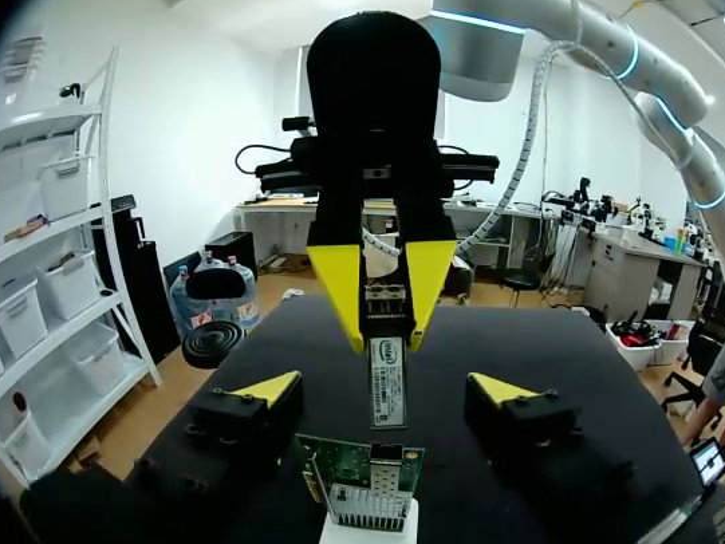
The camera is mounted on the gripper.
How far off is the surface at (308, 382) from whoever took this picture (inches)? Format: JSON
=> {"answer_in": 14.3}
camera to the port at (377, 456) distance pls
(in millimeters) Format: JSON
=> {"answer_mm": 111}
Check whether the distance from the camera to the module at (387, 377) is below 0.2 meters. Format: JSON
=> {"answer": true}
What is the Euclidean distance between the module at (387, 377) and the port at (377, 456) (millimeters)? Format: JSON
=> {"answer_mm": 50}
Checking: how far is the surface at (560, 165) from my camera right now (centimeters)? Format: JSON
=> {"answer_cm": 221.9}
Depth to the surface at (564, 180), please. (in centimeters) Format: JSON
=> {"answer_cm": 224.8}
